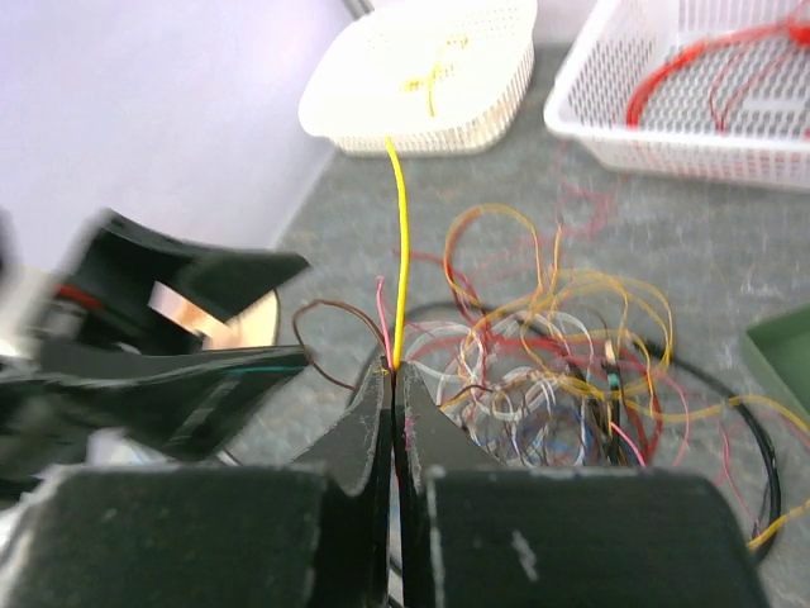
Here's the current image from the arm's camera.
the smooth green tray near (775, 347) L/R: right
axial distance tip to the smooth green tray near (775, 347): 6.0 inches
